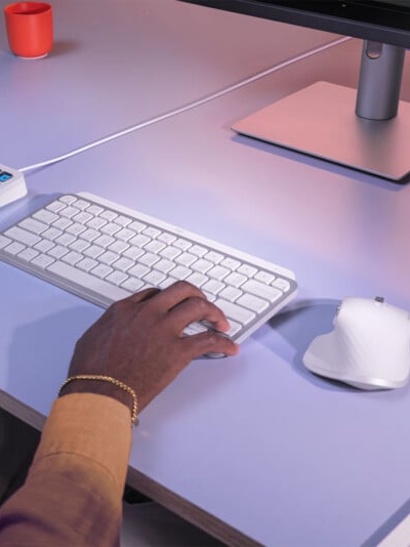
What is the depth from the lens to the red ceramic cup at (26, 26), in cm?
130.4
